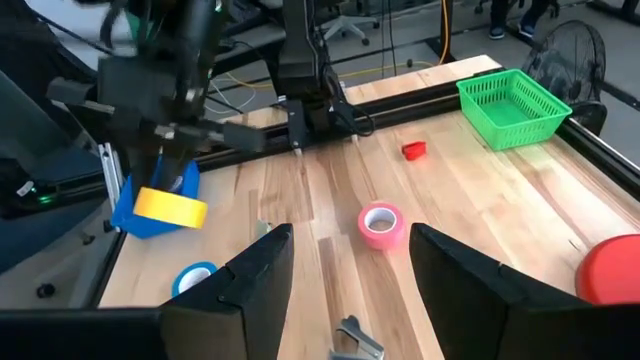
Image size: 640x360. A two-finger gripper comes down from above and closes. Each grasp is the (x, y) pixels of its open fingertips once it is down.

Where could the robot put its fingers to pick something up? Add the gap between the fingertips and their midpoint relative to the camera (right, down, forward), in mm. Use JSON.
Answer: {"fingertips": [[393, 157], [436, 149]], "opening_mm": 72, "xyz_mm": [151, -46, 546]}

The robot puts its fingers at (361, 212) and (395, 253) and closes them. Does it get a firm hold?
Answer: Yes

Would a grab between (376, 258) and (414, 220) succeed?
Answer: No

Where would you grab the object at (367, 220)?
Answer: [[352, 231], [410, 225]]

